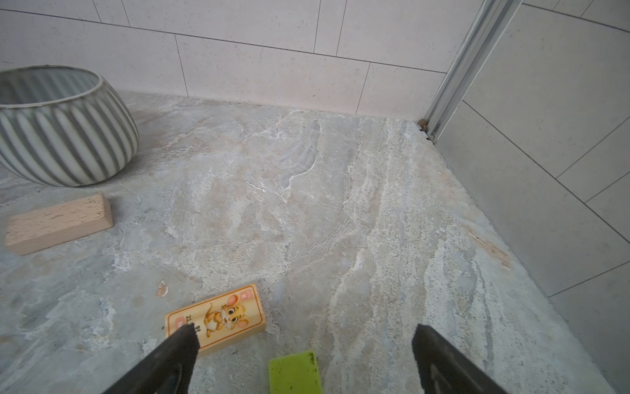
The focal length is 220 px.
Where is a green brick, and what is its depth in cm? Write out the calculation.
Location: (294, 372)
Edge pixels: (268, 375), (318, 372)
Span in pixels = √((318 - 268)² + (375 - 372)²) = 50 px
True span ≈ 3.0 cm
Distance from the camera = focal length × true span / span in pixels = 220 × 3.0 / 50 = 13.2 cm
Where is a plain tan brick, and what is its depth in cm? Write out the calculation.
Location: (57, 223)
Edge pixels: (52, 206), (62, 243)
Span in pixels = √((62 - 52)² + (243 - 206)²) = 38 px
True span ≈ 3.2 cm
Distance from the camera = focal length × true span / span in pixels = 220 × 3.2 / 38 = 18.5 cm
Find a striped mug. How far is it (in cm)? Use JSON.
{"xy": [65, 130], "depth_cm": 17.3}
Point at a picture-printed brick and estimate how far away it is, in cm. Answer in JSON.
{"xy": [218, 315], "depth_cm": 14.9}
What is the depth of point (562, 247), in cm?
25.5
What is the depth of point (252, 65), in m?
0.367
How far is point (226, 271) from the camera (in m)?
0.184
